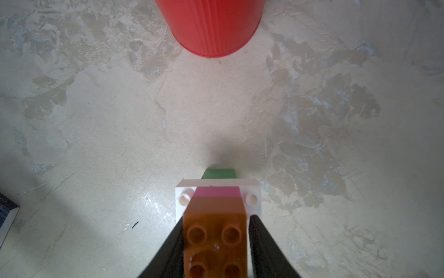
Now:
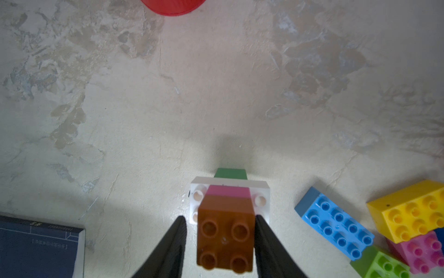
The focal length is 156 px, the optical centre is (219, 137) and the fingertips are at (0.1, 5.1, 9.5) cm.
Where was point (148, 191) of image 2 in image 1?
[96, 203]
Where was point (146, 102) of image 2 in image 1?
[131, 119]
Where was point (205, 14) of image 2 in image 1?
[222, 67]
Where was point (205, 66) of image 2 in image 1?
[200, 116]
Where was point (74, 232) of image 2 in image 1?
[5, 206]
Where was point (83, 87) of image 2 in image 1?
[75, 71]
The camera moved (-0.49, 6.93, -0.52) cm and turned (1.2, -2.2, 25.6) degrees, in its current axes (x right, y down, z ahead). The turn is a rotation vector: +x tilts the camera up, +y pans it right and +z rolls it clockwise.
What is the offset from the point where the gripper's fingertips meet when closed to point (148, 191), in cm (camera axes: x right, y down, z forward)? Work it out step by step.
Same point in image 1: (96, 203)
Lens distortion: small
With the camera's turn undone = (96, 203) rotated by (-1.2, 2.2, -25.6) degrees = (144, 250)
Disparity in y = 250 − 191 = 59 px
Pixels from centre = 250 − 137 = 113 px
Depth = (focal length × move down − pixels from centre × move ahead) ÷ disparity = (156 × 6.93 − 113 × (-0.52)) ÷ 59 = (1081.08 − (-58.76)) ÷ 59 = 1139.84 ÷ 59 = 19.3 cm
Right of the camera ≈ -8.8 cm
Down from the camera ≈ 6.2 cm
Offset = (right, down, depth) − fingertips = (-8.8, 6.2, 19.3) − (0.1, 5.1, 9.5) = (-8.9, 1.1, 9.8) cm
If I closed now, would that point be between the fingertips? no
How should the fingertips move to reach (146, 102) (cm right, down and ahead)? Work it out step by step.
Same point in image 1: (131, 119)
Lens distortion: small
With the camera's turn undone = (131, 119) rotated by (-1.2, 2.2, -25.6) degrees = (140, 160)
Disparity in y = 160 − 102 = 58 px
Pixels from centre = 160 − 137 = 23 px
Depth = (focal length × move down − pixels from centre × move ahead) ÷ disparity = (156 × 6.93 − 23 × (-0.52)) ÷ 58 = (1081.08 − (-11.96)) ÷ 58 = 1093.04 ÷ 58 = 18.8 cm
Right of the camera ≈ -8.7 cm
Down from the camera ≈ -4.0 cm
Offset = (right, down, depth) − fingertips = (-8.7, -4.0, 18.8) − (0.1, 5.1, 9.5) = (-8.8, -9.1, 9.3) cm
If I closed now, would that point be between the fingertips? no
